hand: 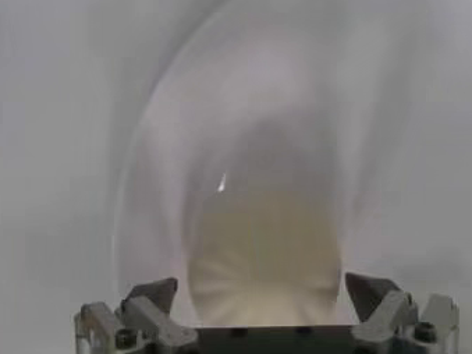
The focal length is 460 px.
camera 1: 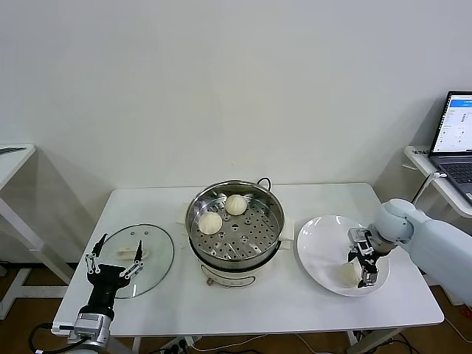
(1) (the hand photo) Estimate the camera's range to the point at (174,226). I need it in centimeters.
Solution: Close to 24.3 cm.
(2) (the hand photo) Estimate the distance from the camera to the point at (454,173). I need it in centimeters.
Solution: 24.9 cm or so.
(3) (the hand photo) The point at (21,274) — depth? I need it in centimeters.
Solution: It's roughly 26.1 cm from the lens.
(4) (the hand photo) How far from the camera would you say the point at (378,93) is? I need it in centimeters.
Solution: Depth: 24.6 cm.
